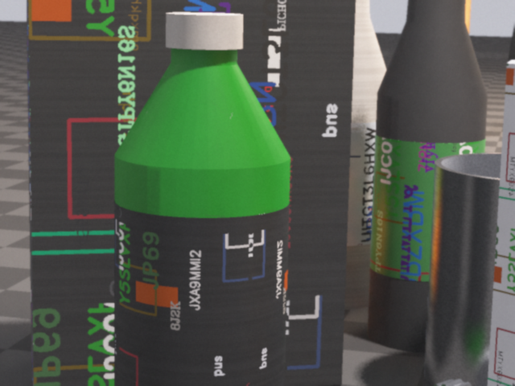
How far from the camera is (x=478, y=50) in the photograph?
3.76 meters

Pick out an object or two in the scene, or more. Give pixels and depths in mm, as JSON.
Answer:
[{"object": "bottle", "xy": [201, 223], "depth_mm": 425}]

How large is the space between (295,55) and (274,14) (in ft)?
0.07

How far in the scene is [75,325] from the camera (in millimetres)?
534

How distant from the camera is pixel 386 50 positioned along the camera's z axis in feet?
11.93

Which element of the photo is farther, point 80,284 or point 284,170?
point 80,284

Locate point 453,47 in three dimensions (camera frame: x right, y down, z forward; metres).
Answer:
(0.103, -0.077, 0.603)

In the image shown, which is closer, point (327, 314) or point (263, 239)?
point (263, 239)

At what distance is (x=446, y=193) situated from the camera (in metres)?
0.52

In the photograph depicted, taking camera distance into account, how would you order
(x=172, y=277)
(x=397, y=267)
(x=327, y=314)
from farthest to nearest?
(x=397, y=267), (x=327, y=314), (x=172, y=277)

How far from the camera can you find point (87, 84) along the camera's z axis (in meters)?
0.52

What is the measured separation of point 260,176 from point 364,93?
26.3 centimetres

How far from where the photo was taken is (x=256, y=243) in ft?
1.42

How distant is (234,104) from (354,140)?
258mm

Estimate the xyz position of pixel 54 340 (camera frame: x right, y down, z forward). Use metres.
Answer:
(-0.095, 0.069, 0.533)

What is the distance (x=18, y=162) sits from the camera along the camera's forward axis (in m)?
1.24

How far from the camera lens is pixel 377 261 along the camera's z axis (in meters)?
0.63
